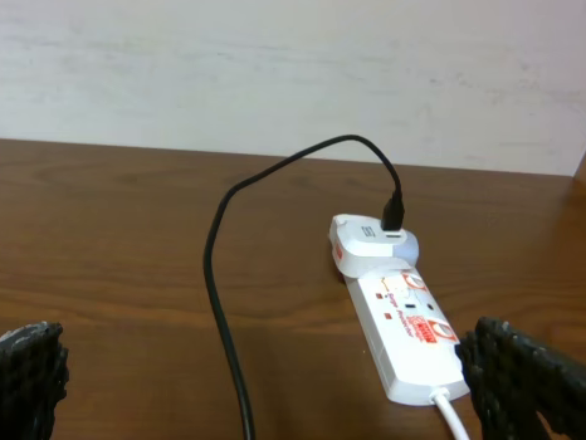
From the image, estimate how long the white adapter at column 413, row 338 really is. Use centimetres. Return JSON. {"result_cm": 16.3}
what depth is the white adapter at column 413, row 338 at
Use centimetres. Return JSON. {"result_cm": 30.1}
